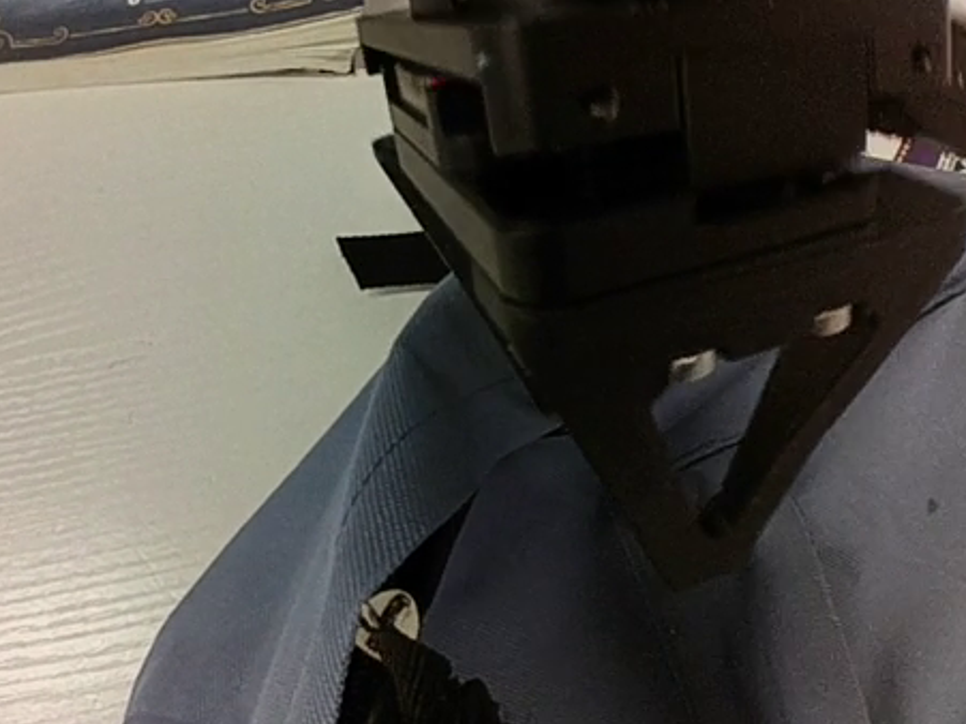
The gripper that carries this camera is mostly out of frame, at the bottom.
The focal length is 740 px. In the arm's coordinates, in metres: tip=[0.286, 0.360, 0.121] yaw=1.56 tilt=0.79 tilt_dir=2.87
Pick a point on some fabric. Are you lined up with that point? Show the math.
Fabric: pixel (917, 671)
Going straight down, the gripper lands at: (352, 623)
Gap right in the picture ≈ 0.161 m
Gap up in the picture ≈ -0.026 m
Picture right, in the arm's axes = (cos(yaw), sin(yaw)) = (cos(1.56), sin(1.56)) = (0.011, 1.000)
Picture up, in the arm's axes = (-sin(yaw), cos(yaw)) = (-1.000, 0.011)
Move = gap right × picture right + gap up × picture up = 0.161 × (0.011, 1.000) + (-0.026) × (-1.000, 0.011) = (0.028, 0.161) m
Target = tip + move = (0.286, 0.360) + (0.028, 0.161) = (0.314, 0.521) m
Length of the move = √(0.028² + 0.161²) = 0.163 m
Lined up (within 0.02 m)? 0.163 ≥ 0.02, so no
